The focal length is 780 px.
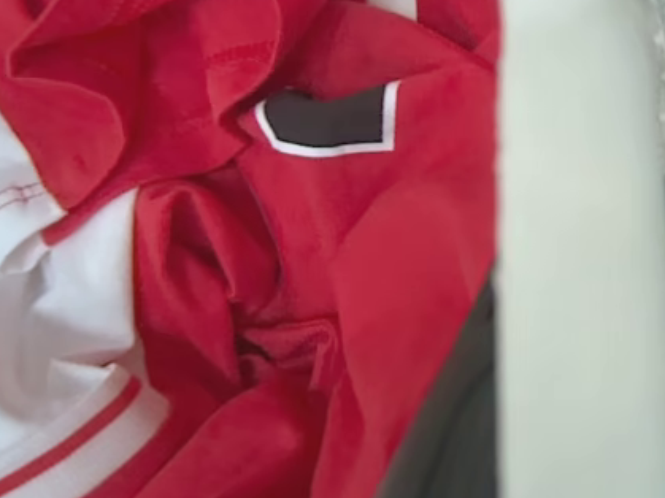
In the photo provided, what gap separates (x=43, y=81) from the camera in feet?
0.699

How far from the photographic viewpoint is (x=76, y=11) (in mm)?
208

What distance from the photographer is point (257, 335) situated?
0.214 m

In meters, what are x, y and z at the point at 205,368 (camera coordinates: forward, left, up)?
(0.217, 0.029, -0.029)

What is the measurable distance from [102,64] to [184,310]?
0.065m

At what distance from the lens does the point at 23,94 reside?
217mm

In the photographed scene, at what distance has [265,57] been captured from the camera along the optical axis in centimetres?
20.0

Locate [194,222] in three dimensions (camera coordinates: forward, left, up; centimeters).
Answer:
(21.4, 3.3, 0.7)

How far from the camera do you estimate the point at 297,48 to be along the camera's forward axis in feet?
0.665

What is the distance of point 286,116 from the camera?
196 millimetres

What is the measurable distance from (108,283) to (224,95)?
5.3 centimetres

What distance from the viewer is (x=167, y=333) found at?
0.709 ft

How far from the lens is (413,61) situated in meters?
0.187

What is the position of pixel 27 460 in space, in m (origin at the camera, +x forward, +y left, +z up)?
(0.199, 0.062, -0.044)

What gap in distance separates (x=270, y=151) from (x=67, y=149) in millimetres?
51
